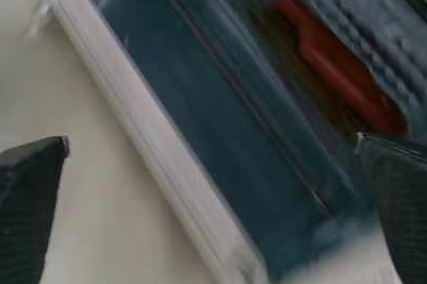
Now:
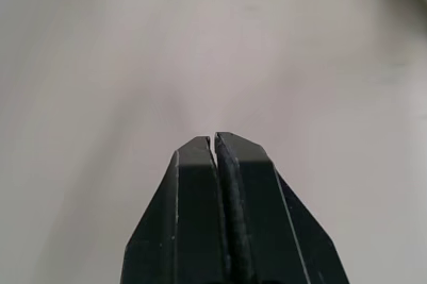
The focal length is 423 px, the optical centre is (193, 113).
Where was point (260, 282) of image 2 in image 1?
on the gripper
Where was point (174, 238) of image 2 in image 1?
on the gripper
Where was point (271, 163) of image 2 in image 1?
on the gripper
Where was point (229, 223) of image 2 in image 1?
on the gripper
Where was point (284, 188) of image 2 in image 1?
on the gripper
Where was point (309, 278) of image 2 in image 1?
on the gripper
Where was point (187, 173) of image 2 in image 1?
on the gripper
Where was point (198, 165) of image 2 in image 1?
on the gripper
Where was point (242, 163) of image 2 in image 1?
on the gripper
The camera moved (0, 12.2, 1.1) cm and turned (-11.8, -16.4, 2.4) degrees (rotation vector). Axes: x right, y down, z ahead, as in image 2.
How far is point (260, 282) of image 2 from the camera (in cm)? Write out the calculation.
Match in image 1: it moves with the camera, so can't triangulate
Estimated depth ≈ 5.7 cm
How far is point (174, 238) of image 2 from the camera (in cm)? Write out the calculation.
Match in image 1: it moves with the camera, so can't triangulate
Estimated depth ≈ 6.2 cm
